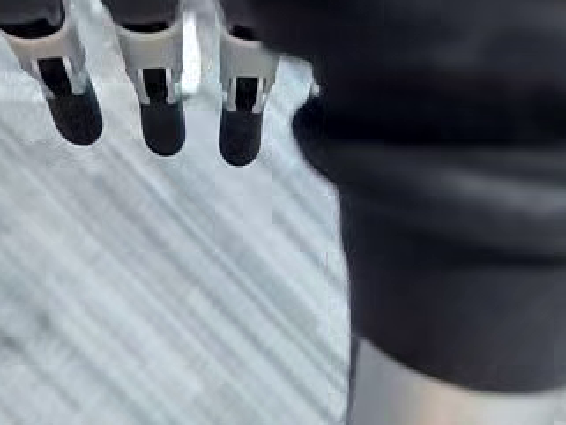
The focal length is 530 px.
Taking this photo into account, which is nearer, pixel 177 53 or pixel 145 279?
pixel 177 53

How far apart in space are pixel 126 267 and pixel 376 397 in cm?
57.8

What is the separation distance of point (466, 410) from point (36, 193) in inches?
24.25

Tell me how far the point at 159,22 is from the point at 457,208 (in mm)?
82

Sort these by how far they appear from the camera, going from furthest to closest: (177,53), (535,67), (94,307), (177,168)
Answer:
(177,168)
(94,307)
(177,53)
(535,67)

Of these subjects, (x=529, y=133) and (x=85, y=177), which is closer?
(x=529, y=133)

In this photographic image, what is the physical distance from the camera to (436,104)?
6.3 centimetres

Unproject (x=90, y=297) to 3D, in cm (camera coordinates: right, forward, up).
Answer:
(-22.6, 59.4, -9.9)

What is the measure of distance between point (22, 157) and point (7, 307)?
0.186m

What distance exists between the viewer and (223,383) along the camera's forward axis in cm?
64.1

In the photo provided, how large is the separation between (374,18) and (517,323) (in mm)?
51

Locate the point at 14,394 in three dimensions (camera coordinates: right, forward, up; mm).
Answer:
(-278, 514, -188)

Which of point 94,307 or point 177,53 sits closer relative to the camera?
point 177,53

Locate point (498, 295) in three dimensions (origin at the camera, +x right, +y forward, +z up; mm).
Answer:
(30, 77, -12)

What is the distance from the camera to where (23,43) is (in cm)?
12.0

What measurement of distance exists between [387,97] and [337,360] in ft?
2.376

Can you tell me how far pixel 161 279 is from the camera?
0.651m

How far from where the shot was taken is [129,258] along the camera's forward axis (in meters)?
0.638

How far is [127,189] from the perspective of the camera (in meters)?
0.675

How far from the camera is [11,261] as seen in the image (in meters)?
0.562

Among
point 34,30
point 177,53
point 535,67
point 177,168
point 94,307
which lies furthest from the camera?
point 177,168

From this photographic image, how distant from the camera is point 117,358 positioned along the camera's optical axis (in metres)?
0.584

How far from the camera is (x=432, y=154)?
0.067 m
